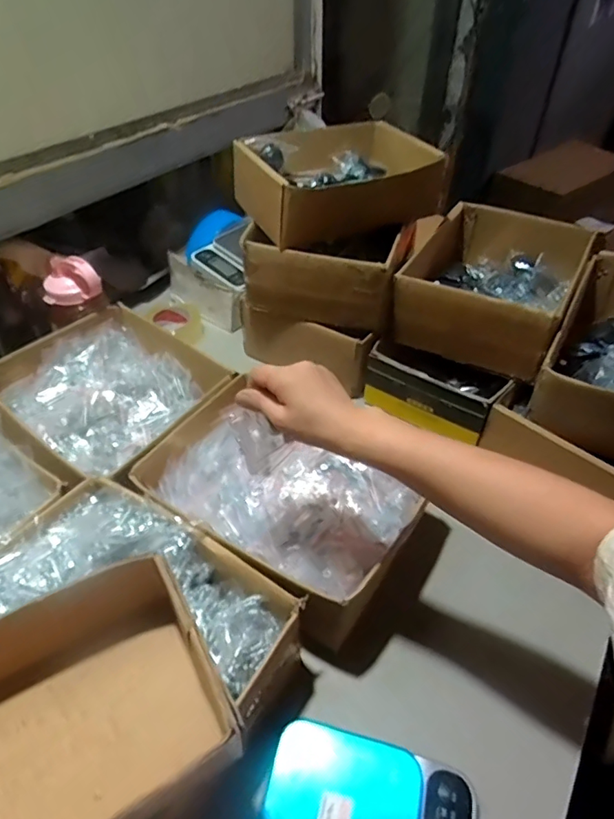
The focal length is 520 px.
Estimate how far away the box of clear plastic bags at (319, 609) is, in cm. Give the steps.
Endpoints: (162, 439), (377, 589)
Actual span ≈ 34.0 cm
Span in the image = √((377 − 162)² + (589 − 439)²) = 262 px
Distance = focal length × actual span ÷ span in the image = 520 × 34.0 ÷ 262 = 67.5 cm
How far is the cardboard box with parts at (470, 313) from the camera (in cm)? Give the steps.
Endpoints: (396, 274), (560, 325)
Actual span ≈ 29.9 cm
Span in the image = √((560 − 396)² + (325 − 274)²) = 172 px
Distance = focal length × actual span ÷ span in the image = 520 × 29.9 ÷ 172 = 90.4 cm
